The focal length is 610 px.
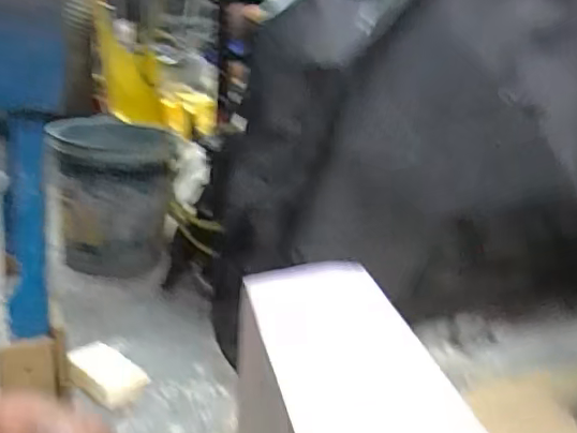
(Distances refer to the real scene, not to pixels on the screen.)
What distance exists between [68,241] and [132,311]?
0.730 feet

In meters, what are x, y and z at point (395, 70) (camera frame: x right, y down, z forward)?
(0.173, -0.238, 0.995)

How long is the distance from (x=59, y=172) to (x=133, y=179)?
16.5 centimetres

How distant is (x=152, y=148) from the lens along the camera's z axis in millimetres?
1446

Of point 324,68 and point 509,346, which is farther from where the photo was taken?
point 509,346

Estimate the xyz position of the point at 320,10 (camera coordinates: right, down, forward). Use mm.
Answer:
(54, -350, 1038)

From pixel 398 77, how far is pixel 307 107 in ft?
0.521

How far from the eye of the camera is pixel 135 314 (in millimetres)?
1415

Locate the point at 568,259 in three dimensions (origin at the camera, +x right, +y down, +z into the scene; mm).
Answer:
(609, 94, 1330)

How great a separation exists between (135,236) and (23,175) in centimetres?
61.1

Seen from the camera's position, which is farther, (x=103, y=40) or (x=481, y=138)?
(x=103, y=40)

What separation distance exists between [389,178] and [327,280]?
1.764 ft

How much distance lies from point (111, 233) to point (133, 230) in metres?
0.053

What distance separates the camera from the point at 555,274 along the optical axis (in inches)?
52.72

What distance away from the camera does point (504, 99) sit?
1092 mm

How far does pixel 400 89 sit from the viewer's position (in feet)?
3.334

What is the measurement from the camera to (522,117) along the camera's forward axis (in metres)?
1.119

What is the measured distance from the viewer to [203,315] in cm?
135.6

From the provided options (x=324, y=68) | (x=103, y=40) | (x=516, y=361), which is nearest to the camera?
(x=324, y=68)

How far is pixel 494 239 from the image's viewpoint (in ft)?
4.647

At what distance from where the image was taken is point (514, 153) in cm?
114.8

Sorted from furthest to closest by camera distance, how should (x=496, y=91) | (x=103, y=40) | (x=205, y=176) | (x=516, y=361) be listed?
1. (x=103, y=40)
2. (x=205, y=176)
3. (x=516, y=361)
4. (x=496, y=91)

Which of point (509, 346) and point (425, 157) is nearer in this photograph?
point (425, 157)
